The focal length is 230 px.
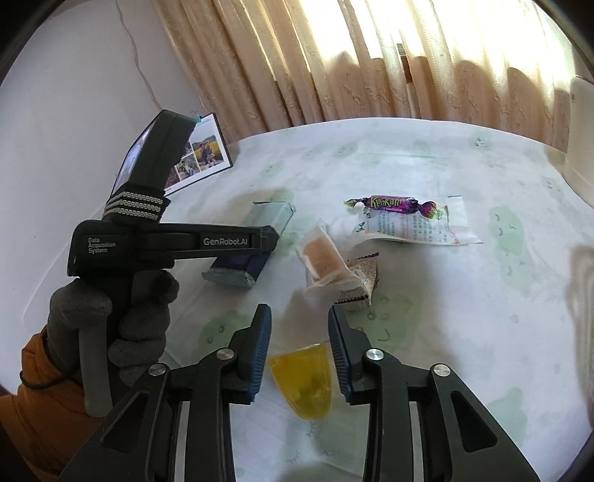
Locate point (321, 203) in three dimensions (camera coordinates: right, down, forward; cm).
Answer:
(2.8, -5.5, 26.2)

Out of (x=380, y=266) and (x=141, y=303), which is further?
(x=380, y=266)

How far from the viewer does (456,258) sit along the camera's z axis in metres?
0.152

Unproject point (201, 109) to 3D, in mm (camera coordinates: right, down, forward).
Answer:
(-540, -798, 1024)

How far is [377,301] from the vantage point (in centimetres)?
15.4

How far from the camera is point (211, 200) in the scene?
0.382 meters

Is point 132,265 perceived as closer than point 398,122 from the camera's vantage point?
Yes

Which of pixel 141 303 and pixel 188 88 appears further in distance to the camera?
pixel 188 88

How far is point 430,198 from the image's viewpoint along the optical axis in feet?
0.690

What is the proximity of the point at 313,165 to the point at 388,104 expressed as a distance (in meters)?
0.566

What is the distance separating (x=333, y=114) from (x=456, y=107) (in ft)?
1.510

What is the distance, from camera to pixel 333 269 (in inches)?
6.23

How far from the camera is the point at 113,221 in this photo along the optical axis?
0.090 metres

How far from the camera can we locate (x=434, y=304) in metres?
0.135

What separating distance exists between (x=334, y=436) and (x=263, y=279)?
144 mm

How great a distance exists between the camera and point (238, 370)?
0.072 m

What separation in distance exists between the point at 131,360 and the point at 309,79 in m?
0.928

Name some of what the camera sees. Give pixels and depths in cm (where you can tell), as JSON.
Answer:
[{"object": "white sachet", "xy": [412, 226], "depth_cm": 16.5}, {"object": "small patterned packet", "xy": [360, 282], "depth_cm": 14.8}, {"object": "yellow jelly cup", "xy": [303, 382], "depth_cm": 10.6}, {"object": "purple candy", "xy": [394, 206], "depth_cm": 17.3}, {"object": "clear-wrapped orange cake bar", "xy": [325, 260]}]
